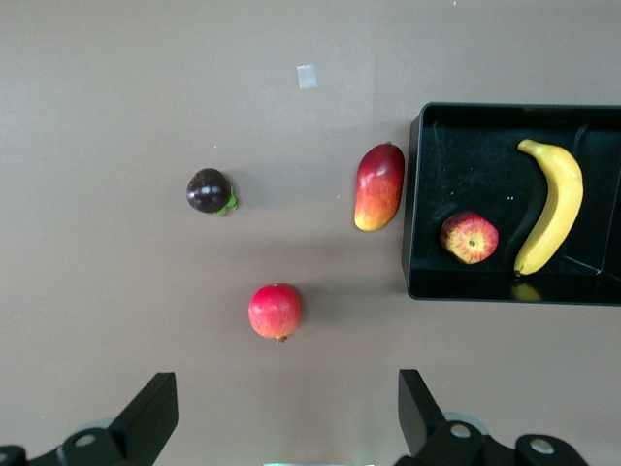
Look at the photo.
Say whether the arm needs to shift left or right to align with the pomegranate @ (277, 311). Left.
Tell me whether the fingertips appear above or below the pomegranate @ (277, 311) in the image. Below.
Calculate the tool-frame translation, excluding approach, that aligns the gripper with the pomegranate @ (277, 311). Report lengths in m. Left 0.041 m and down 0.071 m.
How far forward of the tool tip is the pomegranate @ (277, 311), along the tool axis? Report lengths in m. 0.352 m.
